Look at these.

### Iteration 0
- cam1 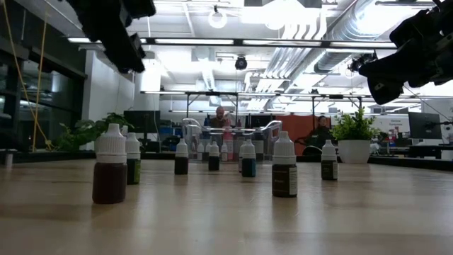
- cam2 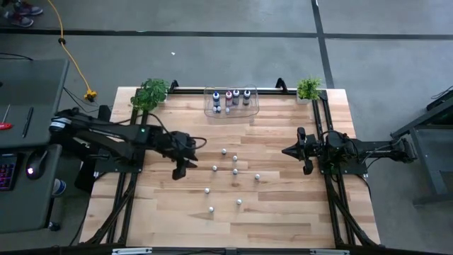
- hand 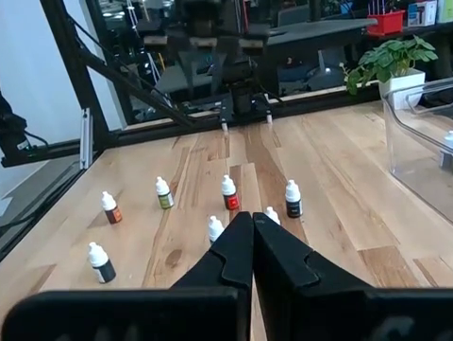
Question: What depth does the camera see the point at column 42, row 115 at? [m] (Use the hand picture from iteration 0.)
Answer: 2.796 m, roughly.


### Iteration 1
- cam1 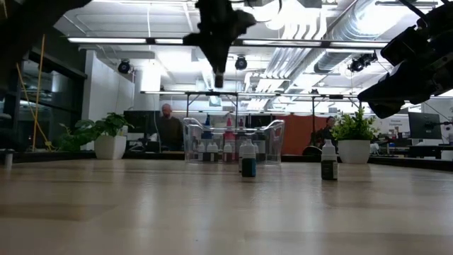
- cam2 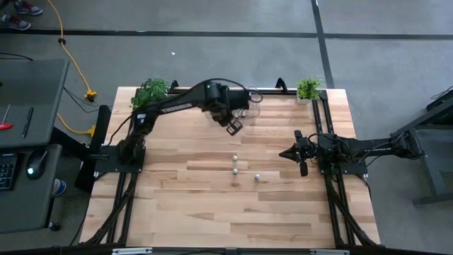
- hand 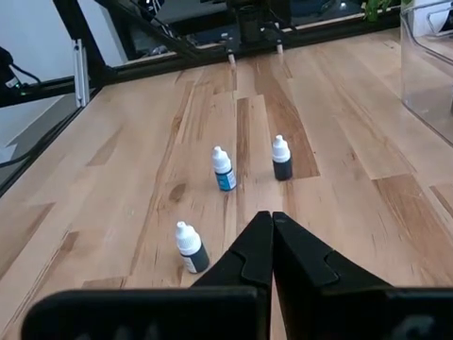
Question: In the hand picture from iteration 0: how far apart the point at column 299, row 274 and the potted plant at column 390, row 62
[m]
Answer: They're about 0.657 m apart.

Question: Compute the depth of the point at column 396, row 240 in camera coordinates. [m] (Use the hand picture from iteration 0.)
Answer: The point at column 396, row 240 sits about 0.316 m away.

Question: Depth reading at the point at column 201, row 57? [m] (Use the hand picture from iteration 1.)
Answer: Close to 0.700 m.

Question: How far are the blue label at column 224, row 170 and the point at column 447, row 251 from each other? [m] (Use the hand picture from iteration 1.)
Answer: ~0.198 m

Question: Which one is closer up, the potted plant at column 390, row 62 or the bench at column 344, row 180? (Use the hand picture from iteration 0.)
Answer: The bench is closer to the camera.

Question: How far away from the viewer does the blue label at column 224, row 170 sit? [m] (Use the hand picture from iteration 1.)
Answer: The camera is 0.312 m from the blue label at column 224, row 170.

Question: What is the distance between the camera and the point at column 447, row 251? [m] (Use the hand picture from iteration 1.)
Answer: I'd estimate 0.215 m.

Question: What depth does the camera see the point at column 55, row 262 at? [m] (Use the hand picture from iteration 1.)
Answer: Maybe 0.294 m.

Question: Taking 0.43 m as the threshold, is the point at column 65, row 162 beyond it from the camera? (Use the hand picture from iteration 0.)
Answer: Yes

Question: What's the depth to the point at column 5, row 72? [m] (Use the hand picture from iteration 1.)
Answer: I'd say 0.697 m.

